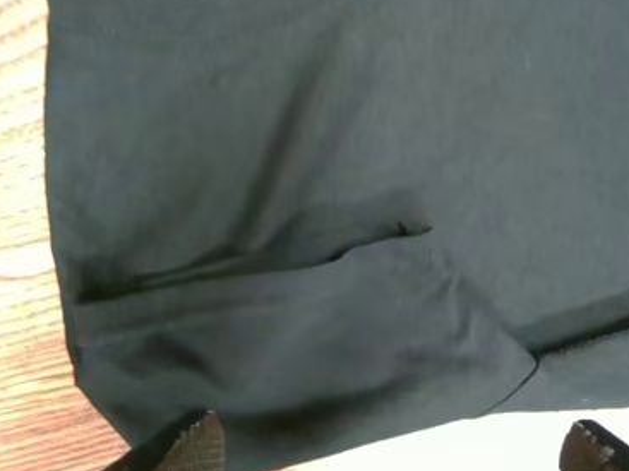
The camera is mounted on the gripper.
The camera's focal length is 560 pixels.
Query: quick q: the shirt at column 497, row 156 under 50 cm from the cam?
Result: Yes.
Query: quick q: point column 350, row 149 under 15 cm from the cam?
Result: No.
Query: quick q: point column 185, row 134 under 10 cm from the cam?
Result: No.
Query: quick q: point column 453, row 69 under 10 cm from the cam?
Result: No.
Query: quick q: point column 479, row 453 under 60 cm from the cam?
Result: Yes.
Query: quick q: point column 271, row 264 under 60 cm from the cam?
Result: Yes.
